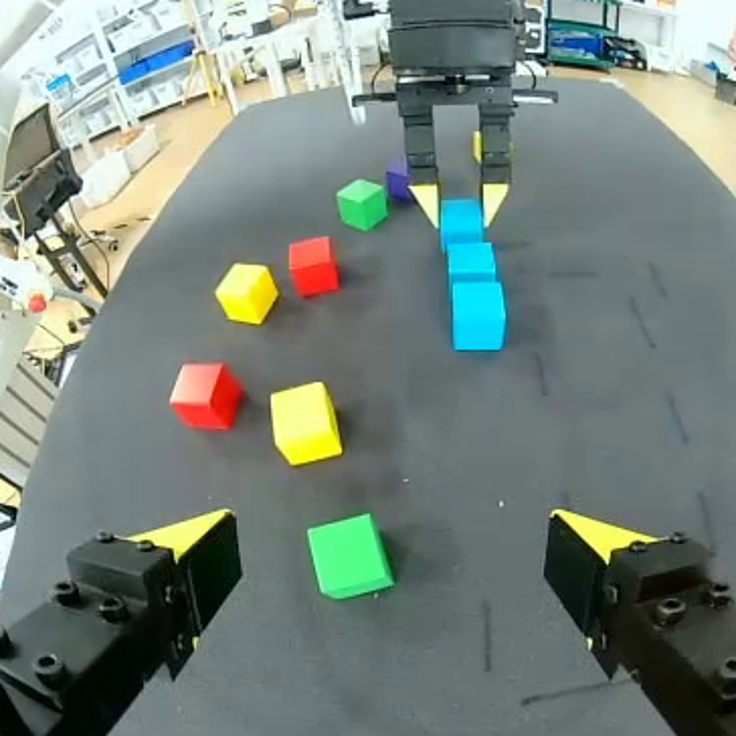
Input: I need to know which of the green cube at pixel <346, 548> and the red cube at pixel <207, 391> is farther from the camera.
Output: red cube
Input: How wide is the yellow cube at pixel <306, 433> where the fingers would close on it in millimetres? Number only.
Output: 33
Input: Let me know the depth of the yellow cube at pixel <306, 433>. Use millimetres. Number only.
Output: 208
